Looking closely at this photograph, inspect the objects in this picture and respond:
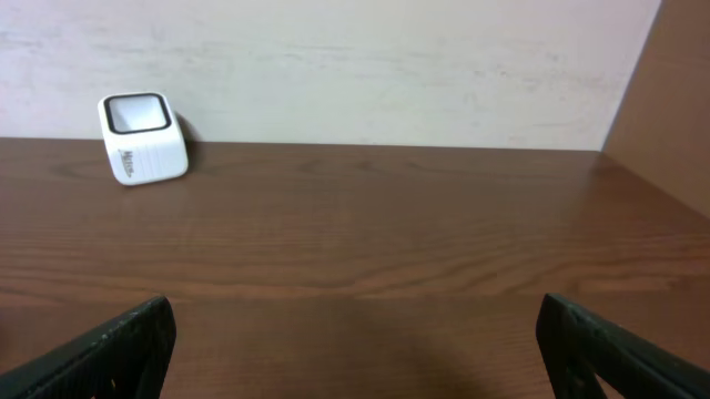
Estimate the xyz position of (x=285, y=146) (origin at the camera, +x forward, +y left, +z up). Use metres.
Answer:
(0.593, 0.109, 0.084)

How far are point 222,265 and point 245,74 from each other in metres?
0.325

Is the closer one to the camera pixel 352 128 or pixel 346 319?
pixel 346 319

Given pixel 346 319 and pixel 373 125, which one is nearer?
pixel 346 319

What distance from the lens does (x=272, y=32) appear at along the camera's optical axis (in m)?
0.520

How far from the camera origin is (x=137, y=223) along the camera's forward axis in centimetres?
39.2

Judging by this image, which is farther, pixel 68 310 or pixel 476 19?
pixel 476 19

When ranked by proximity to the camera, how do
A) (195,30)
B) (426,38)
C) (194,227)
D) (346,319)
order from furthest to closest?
(426,38), (195,30), (194,227), (346,319)

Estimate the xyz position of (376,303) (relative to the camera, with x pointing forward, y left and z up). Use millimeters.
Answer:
(315, -22, -92)

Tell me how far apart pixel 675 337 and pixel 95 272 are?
0.509m

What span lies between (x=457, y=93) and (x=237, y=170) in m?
0.370

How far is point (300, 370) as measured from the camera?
25.6cm

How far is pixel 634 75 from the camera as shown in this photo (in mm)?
601

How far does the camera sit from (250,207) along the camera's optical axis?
1.421ft

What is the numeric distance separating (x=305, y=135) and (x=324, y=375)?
423mm

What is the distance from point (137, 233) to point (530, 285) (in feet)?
1.323

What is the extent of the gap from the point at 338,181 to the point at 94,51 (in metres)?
0.396

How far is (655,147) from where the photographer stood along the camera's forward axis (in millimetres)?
564

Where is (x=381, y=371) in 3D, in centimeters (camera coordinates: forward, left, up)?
(25.9, -2.1, -12.6)

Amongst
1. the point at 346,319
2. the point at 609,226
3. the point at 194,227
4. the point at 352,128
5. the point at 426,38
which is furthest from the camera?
the point at 352,128

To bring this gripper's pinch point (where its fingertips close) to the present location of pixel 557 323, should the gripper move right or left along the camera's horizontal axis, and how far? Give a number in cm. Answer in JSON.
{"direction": "right", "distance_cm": 5.0}

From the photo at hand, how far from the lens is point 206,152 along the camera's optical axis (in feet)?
1.830

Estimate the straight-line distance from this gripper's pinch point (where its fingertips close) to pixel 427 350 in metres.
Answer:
0.207

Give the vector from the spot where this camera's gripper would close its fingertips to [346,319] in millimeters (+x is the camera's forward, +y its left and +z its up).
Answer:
(203, 4, -66)

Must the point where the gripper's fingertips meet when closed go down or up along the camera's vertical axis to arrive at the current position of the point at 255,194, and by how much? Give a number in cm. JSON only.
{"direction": "up", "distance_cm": 3.9}

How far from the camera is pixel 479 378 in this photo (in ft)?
0.847

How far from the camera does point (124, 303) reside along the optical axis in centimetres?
29.7
